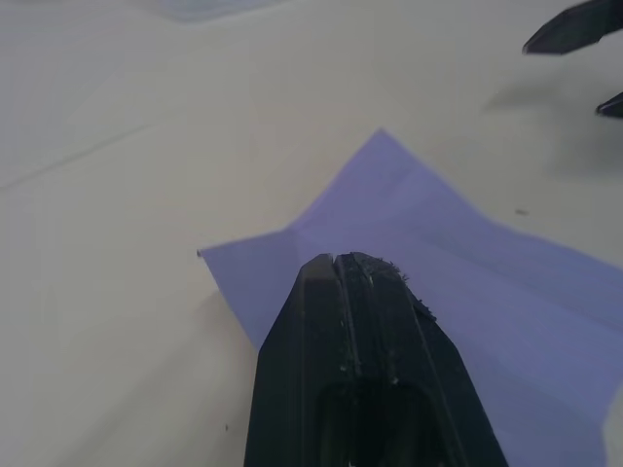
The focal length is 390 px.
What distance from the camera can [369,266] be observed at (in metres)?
0.08

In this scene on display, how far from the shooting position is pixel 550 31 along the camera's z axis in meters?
0.22

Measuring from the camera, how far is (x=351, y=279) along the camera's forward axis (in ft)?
0.24

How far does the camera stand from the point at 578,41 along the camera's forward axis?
220mm

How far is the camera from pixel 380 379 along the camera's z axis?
0.06 m

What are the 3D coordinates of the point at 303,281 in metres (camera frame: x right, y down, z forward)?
(-0.002, 0.009, 0.074)

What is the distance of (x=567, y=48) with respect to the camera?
224 millimetres

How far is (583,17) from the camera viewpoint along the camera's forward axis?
0.21 m

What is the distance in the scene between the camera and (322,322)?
0.06m

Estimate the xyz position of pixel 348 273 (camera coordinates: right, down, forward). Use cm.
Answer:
(0.7, 0.8, 7.4)

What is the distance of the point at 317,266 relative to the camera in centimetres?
8.0

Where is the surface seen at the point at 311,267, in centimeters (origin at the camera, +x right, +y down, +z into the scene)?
(0.0, 0.7, 8.0)
